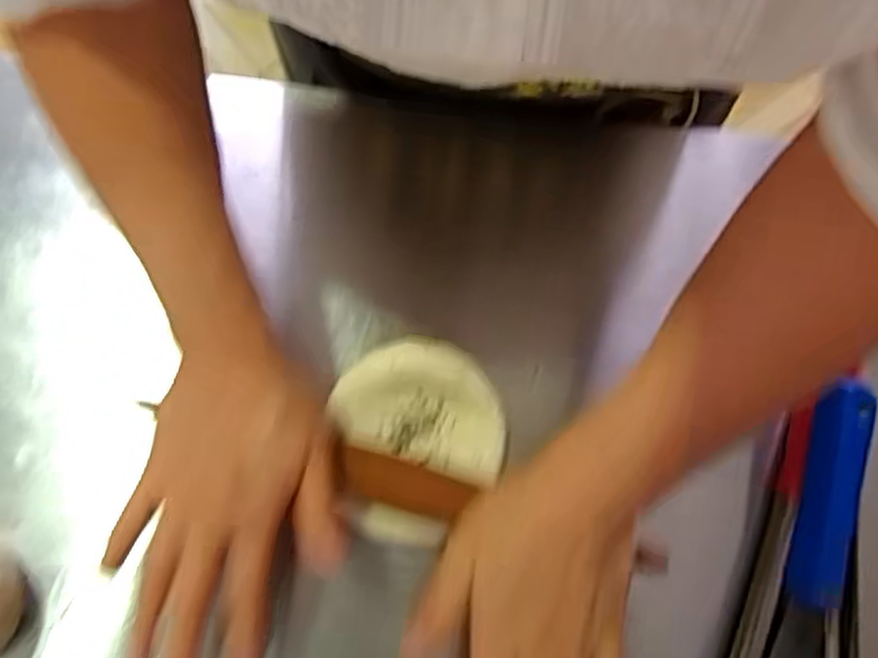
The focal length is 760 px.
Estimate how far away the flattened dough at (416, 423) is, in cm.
43.7
